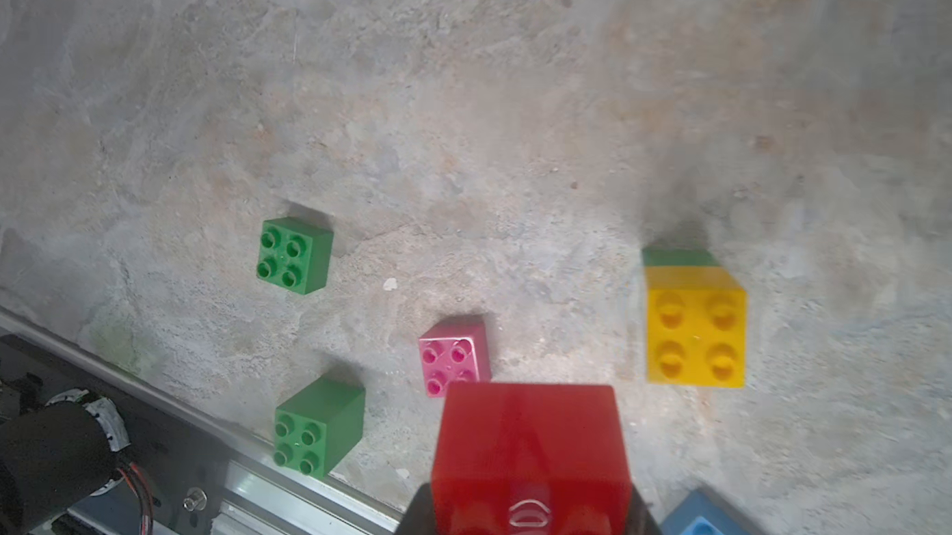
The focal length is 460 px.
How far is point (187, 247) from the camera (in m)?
0.301
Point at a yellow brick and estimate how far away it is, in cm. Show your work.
Pixel: (694, 335)
Edges: (648, 326), (745, 326)
Span in pixels = 745 - 648 = 97 px
Real span ≈ 3.2 cm
Distance = focal length * real span / span in pixels = 460 * 3.2 / 97 = 15.2 cm
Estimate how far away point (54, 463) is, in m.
0.282
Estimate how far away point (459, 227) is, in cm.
25.5
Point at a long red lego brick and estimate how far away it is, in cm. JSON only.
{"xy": [526, 464], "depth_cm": 7.7}
